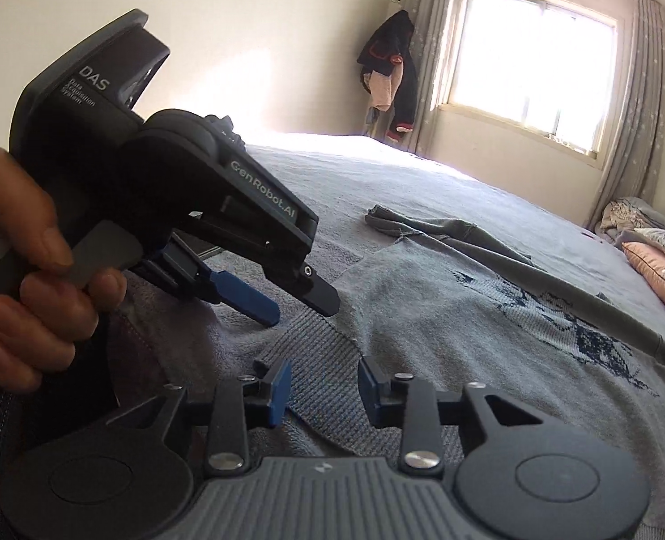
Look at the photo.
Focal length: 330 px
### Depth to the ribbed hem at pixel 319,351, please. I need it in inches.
about 8.3 inches

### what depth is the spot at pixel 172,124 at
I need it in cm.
about 10.9 centimeters

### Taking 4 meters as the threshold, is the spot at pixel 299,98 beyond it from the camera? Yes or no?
no

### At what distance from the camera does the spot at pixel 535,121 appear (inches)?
about 88.5 inches

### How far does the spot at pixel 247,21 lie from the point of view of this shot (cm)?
about 155.6 centimeters

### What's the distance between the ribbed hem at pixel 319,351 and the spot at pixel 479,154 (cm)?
about 280.2 centimeters

